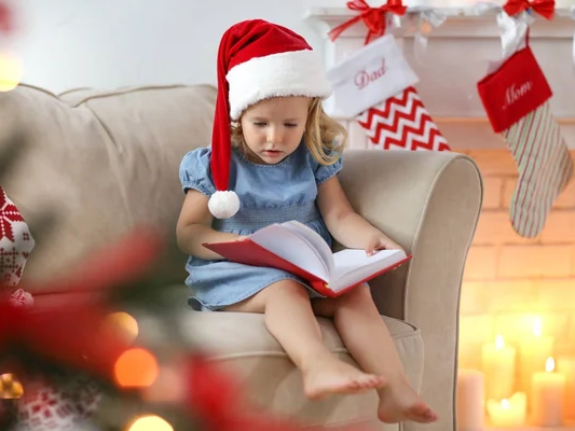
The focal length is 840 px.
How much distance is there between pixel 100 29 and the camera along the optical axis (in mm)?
2304

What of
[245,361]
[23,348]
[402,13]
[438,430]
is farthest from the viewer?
[402,13]

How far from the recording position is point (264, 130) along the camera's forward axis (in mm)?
1566

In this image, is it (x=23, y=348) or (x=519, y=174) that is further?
(x=519, y=174)

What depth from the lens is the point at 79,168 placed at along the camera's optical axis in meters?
1.75

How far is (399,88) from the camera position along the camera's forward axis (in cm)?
223

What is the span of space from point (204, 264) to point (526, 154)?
1.07 metres

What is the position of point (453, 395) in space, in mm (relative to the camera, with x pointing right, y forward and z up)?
(338, 1705, -367)

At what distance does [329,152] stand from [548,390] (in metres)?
1.03

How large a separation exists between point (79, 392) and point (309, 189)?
54.6 inches

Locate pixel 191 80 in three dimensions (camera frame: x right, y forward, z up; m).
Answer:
(-0.27, 2.36, 0.38)

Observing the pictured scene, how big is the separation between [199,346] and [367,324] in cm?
107

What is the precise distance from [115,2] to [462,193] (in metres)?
1.19

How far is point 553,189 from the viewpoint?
2.34m

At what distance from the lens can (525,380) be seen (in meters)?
2.43

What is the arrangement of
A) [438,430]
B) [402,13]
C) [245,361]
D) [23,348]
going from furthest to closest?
1. [402,13]
2. [438,430]
3. [245,361]
4. [23,348]

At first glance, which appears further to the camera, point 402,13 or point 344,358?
point 402,13

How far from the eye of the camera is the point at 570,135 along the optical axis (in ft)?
7.97

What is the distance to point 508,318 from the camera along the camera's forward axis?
254cm

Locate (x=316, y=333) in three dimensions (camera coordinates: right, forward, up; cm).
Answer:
(4, 129, -18)

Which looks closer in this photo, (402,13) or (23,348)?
(23,348)

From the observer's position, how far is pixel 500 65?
7.37 feet

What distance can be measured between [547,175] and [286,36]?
103 cm
